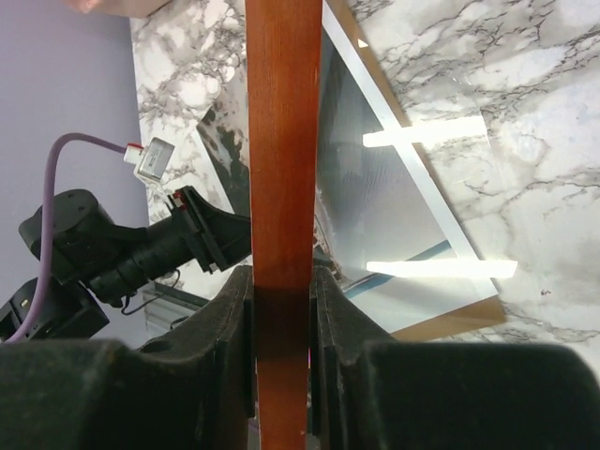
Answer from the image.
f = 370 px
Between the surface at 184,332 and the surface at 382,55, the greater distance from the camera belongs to the surface at 382,55.
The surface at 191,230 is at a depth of 39.2 centimeters.
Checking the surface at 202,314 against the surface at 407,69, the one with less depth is the surface at 202,314.
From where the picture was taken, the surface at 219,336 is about 8.0 centimeters away.
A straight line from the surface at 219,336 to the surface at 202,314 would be 1.6 centimeters long.
